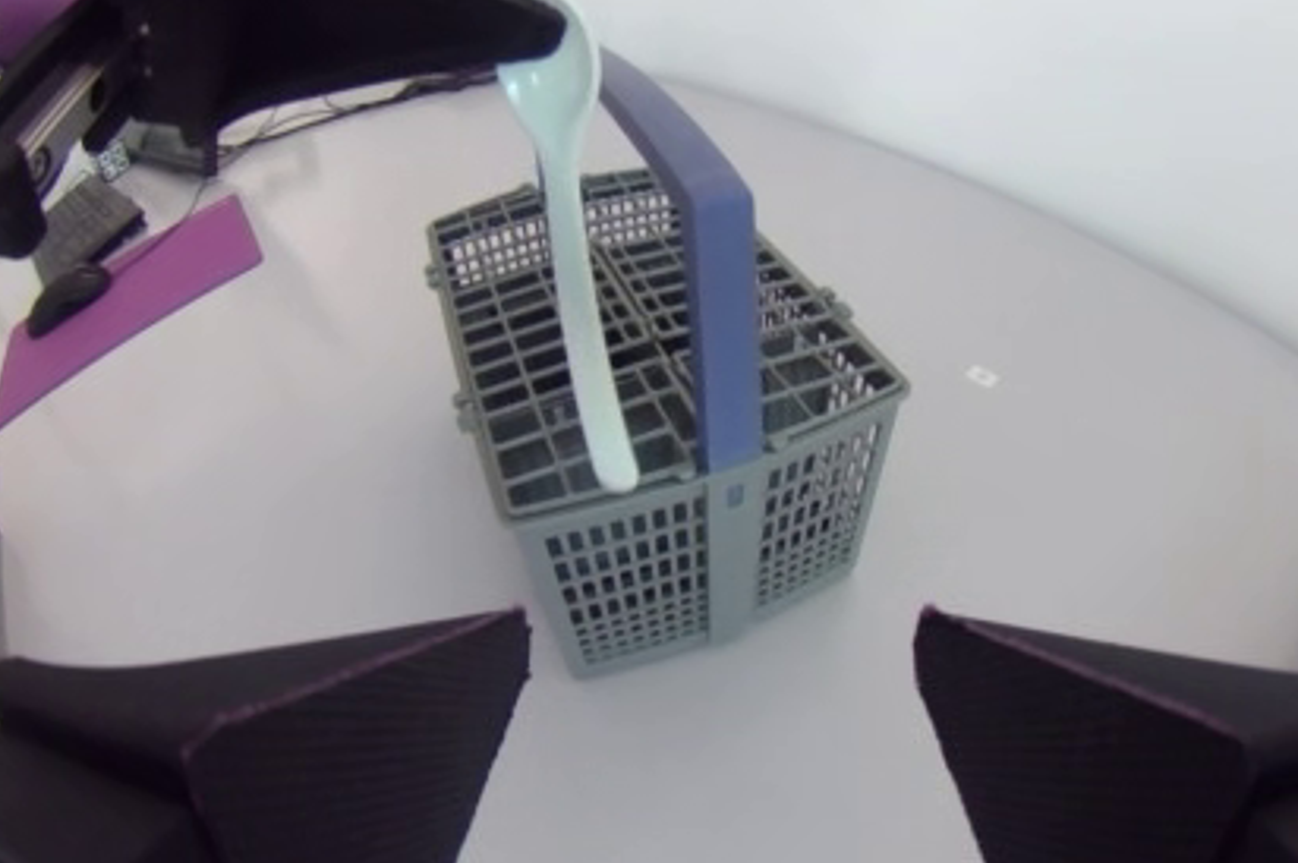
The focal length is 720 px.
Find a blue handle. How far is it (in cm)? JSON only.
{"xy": [707, 190], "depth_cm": 16.8}
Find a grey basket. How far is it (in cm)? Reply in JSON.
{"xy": [672, 562], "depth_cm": 25.6}
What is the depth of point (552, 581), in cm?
24.0
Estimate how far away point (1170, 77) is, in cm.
45.5
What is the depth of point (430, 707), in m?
0.07
